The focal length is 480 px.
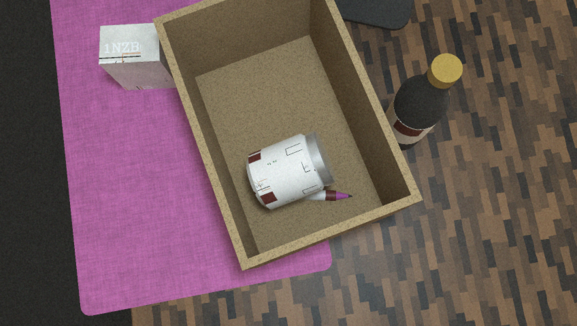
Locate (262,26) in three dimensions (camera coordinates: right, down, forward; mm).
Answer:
(-35, -181, 644)

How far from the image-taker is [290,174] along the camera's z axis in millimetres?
584

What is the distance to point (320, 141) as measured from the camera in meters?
0.61

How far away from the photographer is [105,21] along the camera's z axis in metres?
0.74

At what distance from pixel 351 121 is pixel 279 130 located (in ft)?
0.34

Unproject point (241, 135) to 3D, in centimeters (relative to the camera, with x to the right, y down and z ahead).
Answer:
(-6.8, -3.9, 69.3)

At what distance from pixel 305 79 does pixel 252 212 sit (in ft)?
0.69

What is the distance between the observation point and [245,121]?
0.70 m

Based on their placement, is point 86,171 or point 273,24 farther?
point 86,171

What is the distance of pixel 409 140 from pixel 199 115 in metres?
0.27

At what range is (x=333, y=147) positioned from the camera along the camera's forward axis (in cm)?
68.6

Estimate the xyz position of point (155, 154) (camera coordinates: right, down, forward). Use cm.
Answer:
(-19.1, -1.2, 69.5)

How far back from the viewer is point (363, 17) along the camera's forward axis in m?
0.72

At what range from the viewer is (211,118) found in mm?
700

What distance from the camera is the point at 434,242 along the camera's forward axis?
661mm

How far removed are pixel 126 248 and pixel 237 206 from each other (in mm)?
186

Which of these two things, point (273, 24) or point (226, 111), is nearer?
point (273, 24)

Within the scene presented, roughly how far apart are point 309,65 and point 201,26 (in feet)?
0.61

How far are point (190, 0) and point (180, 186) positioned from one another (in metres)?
0.29

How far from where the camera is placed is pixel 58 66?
2.381 ft
